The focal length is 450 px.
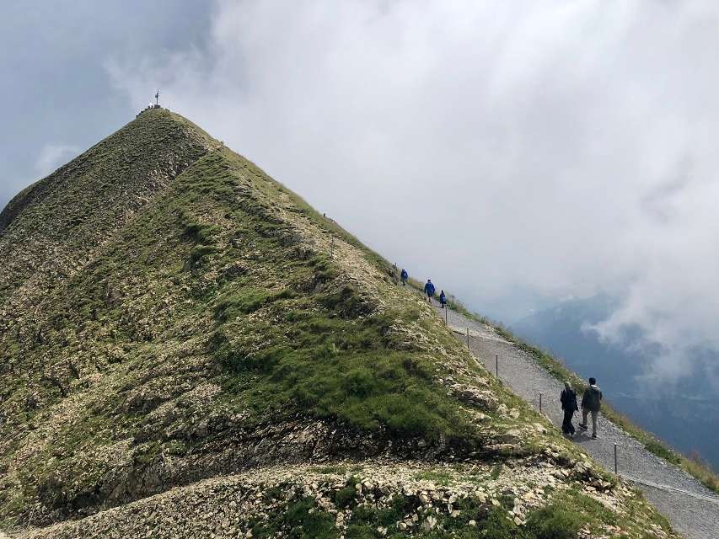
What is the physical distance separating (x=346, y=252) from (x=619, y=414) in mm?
26193

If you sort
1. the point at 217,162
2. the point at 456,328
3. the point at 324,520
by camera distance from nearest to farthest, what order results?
the point at 324,520
the point at 456,328
the point at 217,162

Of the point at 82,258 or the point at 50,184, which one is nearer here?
the point at 82,258

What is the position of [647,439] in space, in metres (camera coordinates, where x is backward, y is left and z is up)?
(-24.89, -15.97, -9.41)

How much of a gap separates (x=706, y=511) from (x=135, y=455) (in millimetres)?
26074

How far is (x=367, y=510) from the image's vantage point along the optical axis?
1537cm

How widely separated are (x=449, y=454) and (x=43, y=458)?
2420 centimetres

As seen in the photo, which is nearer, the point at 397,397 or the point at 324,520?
the point at 324,520

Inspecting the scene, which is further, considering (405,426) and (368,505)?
(405,426)

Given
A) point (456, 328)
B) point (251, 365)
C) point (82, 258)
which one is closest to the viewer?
point (251, 365)

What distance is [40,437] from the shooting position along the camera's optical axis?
28875 millimetres

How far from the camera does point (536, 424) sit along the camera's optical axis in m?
19.6

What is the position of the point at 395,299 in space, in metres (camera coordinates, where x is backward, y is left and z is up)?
(-31.25, -2.52, -2.08)

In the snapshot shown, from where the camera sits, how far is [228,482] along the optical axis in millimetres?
19000

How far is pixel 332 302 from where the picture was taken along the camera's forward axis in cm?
2980

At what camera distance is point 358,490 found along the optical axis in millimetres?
16141

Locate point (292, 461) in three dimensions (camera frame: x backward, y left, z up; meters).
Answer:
(-19.55, 2.90, -8.34)

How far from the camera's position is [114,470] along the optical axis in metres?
22.6

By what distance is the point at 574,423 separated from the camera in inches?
991

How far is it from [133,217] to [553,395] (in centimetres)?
5182

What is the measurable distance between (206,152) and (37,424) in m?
49.9

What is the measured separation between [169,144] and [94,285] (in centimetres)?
3735

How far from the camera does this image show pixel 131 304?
39750 millimetres
